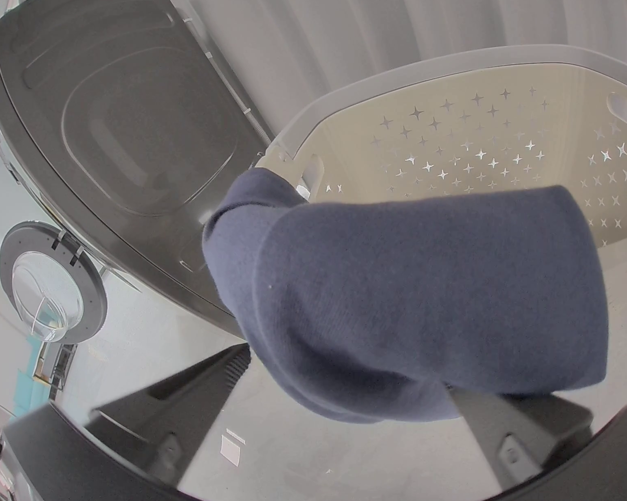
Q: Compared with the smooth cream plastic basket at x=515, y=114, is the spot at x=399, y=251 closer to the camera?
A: yes
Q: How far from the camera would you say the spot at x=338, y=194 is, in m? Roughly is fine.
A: roughly 0.25 meters
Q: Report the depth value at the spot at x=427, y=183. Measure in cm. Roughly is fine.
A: roughly 28 centimeters
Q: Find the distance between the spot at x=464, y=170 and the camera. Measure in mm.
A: roughly 247 millimeters
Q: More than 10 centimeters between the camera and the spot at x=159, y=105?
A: yes
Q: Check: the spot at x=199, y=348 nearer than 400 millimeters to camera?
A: no
